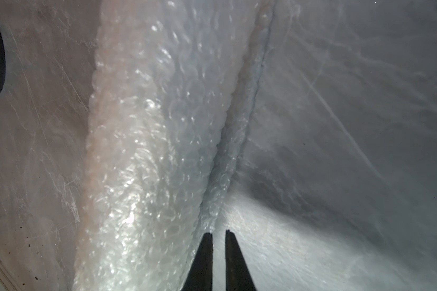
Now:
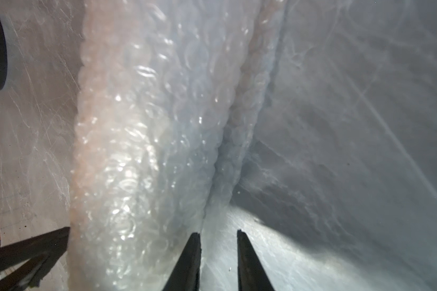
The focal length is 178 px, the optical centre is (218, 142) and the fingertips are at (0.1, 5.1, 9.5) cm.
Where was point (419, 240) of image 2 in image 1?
[360, 203]
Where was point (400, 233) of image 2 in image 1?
[346, 199]
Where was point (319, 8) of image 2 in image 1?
[277, 17]
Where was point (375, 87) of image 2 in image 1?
[321, 79]
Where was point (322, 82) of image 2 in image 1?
[281, 77]
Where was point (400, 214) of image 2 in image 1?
[345, 183]
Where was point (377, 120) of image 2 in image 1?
[323, 106]
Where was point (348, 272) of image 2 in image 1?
[309, 236]
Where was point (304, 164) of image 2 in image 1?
[271, 147]
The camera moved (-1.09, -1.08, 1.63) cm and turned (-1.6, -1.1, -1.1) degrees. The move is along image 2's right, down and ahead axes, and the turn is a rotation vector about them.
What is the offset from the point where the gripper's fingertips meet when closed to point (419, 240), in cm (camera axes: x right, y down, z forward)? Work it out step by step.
In image 1: (360, 203)
Lens distortion: small
Corrected for the turn = (360, 203) rotated by (1.6, 1.1, 1.1) degrees = (363, 201)
Parallax in x = 363 − 419 = -56 px
Pixels from centre = 363 − 218 = 145 px
Depth = (focal length × move right − pixels from centre × move ahead) ÷ parallax = (178 × (-1.09) − 145 × 1.63) ÷ (-56) = (-194.02 − 236.35) ÷ (-56) = -430.37 ÷ (-56) = 7.7 cm
Right of the camera ≈ 8.7 cm
Down from the camera ≈ 4.0 cm
From the fingertips = (right, down, depth) − fingertips = (8.7, 4.0, 7.7) − (0.1, 5.1, 9.5) = (8.6, -1.1, -1.8) cm
Between the fingers? no
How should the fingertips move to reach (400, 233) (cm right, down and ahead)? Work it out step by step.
In image 1: (346, 199)
Lens distortion: small
Corrected for the turn = (346, 199) rotated by (1.6, 1.1, 1.1) degrees = (349, 197)
Parallax in x = 349 − 400 = -51 px
Pixels from centre = 349 − 218 = 131 px
Depth = (focal length × move right − pixels from centre × move ahead) ÷ parallax = (178 × (-1.09) − 131 × 1.63) ÷ (-51) = (-194.02 − 213.53) ÷ (-51) = -407.55 ÷ (-51) = 8.0 cm
Right of the camera ≈ 8.2 cm
Down from the camera ≈ 3.9 cm
From the fingertips = (right, down, depth) − fingertips = (8.2, 3.9, 8.0) − (0.1, 5.1, 9.5) = (8.1, -1.2, -1.5) cm
Between the fingers? no
